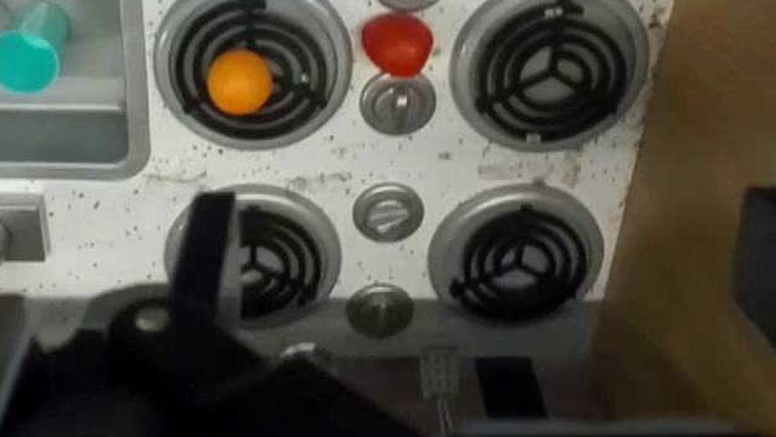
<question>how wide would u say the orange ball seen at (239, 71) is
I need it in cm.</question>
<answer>approximately 4.2 centimetres</answer>
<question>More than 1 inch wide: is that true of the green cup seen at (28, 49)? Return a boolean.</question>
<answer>true</answer>
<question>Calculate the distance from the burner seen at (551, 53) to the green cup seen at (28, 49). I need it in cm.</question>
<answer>approximately 35.7 centimetres</answer>
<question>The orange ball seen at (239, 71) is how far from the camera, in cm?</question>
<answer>approximately 59.8 centimetres</answer>
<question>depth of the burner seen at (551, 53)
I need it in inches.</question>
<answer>approximately 24.4 inches</answer>
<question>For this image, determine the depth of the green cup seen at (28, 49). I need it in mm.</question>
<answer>approximately 632 millimetres</answer>
